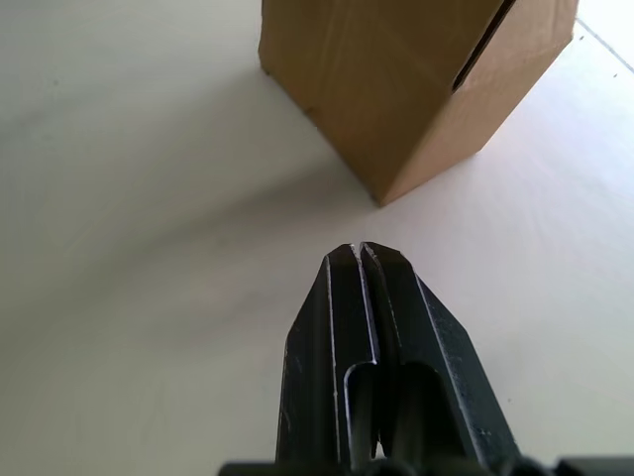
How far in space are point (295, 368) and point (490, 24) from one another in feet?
0.335

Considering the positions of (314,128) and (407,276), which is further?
(314,128)

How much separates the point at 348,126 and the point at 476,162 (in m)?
0.065

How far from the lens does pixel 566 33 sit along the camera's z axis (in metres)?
0.133

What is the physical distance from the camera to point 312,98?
0.174m

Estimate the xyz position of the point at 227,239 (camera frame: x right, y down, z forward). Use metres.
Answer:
(-0.035, 0.001, 0.147)

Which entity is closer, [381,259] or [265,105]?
[381,259]

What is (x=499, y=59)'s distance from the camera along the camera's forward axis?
0.396 feet

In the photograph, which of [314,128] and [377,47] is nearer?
[377,47]

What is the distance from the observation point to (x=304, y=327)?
0.067 meters

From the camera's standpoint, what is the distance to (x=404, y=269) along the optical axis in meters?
0.078

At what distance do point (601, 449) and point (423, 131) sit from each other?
0.125 m

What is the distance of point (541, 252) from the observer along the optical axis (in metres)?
0.163

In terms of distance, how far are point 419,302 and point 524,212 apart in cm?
12.7

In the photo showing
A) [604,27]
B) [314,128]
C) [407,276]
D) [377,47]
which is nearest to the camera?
[407,276]

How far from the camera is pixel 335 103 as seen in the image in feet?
0.536

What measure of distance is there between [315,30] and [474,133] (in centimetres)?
7.6

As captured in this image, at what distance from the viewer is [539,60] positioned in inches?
5.46

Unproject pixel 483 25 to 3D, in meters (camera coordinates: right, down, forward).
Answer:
(0.045, -0.057, 0.103)

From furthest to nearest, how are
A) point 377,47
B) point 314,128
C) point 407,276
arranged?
point 314,128 > point 377,47 > point 407,276

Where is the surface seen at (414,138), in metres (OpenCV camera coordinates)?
(0.034, -0.035, 0.138)

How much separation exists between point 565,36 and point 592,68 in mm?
116

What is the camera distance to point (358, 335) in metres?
0.064
